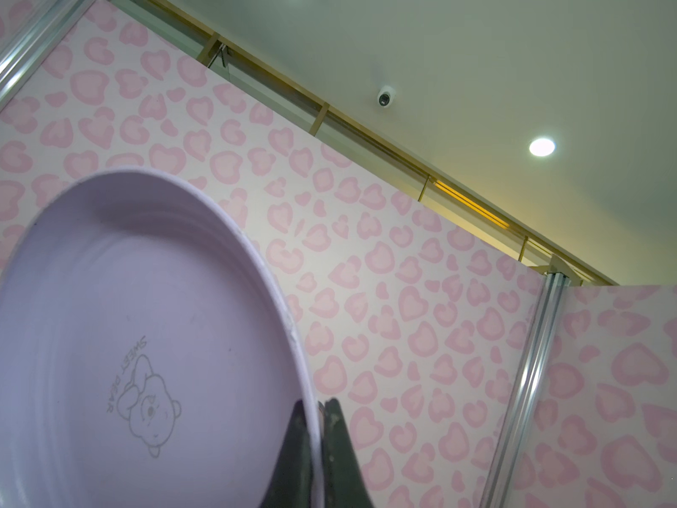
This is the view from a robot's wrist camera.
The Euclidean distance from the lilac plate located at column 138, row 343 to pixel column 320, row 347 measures 48.6cm.
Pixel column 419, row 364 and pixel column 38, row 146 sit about 86.9cm from each other.
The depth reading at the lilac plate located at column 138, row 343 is 13.1cm.
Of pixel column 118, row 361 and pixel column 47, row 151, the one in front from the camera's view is pixel column 118, row 361.
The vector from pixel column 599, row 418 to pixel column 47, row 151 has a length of 112.8cm.
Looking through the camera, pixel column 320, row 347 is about 59.2cm away.
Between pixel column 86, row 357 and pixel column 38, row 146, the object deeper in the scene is pixel column 38, row 146.
